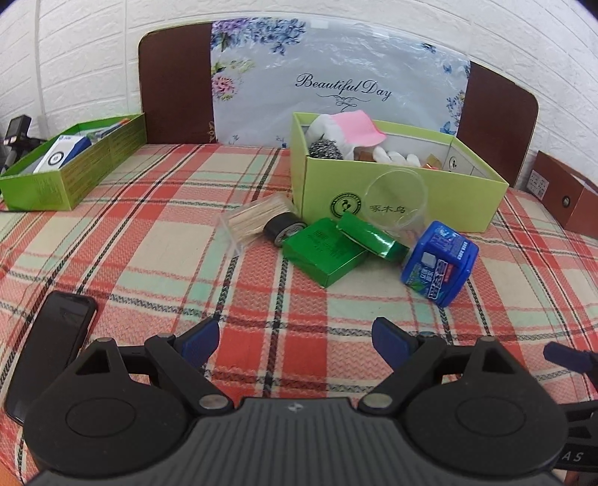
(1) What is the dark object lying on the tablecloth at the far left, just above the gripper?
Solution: A black smartphone
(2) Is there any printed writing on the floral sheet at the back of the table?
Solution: Yes, there is.
(3) How wide does the hand have to open to take the black tape roll located at <283, 230>? Answer in inches. Round it.
Solution: My estimate is 1 in.
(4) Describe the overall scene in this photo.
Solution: A table covered with a plaid cloth stands against a white brick-patterned wall, with green open boxes near the back and several small items grouped in the middle. A dark phone-like device lies on the cloth, and black robotic gripper parts fill the foreground. A floral printed sheet is propped up at the back.
